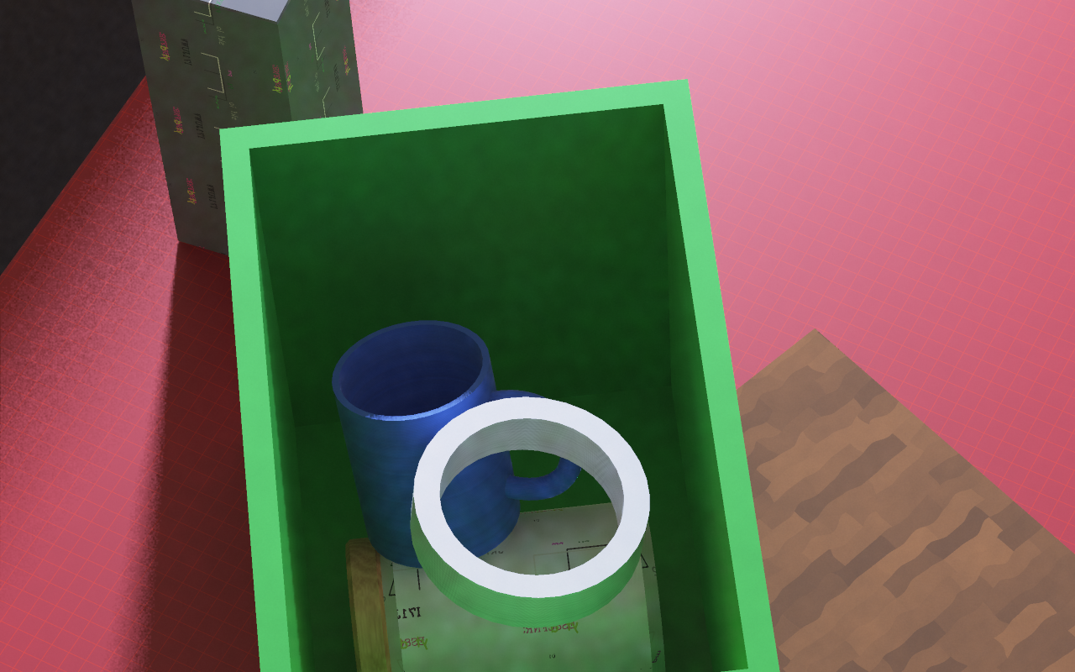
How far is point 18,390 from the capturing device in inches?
78.16

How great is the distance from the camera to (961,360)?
1.97m

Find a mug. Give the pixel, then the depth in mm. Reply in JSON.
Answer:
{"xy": [405, 416], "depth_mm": 1761}

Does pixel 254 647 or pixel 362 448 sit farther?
pixel 254 647

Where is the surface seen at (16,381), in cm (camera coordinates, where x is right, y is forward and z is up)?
(-24.5, 198.8, -2.2)

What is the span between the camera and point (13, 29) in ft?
7.69

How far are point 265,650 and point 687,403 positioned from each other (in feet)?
0.93

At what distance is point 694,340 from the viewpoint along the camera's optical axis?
174.7cm

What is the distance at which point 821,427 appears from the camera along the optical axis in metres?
1.96

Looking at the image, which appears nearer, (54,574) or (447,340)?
(447,340)

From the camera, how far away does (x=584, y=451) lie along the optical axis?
1759mm

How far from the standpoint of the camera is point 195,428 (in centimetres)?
196.9

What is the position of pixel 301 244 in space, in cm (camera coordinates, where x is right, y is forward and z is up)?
(-10.3, 184.5, 4.0)

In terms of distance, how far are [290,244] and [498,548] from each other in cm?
16.2

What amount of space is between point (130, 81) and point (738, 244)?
0.61 metres

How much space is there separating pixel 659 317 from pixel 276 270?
0.18m

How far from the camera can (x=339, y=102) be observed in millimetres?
1967
